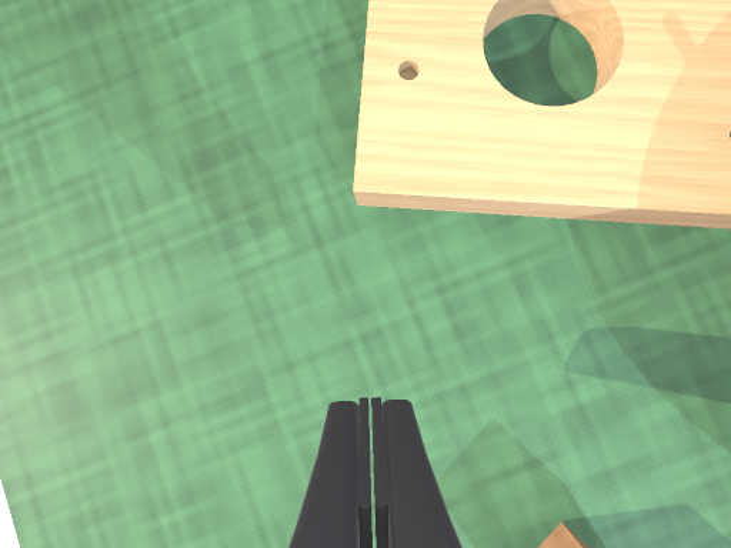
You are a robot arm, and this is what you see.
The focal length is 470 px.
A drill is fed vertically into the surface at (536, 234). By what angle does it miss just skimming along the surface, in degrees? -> 90 deg
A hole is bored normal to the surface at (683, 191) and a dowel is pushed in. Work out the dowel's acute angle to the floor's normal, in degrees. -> 0 deg
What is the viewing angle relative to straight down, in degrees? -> 6 deg
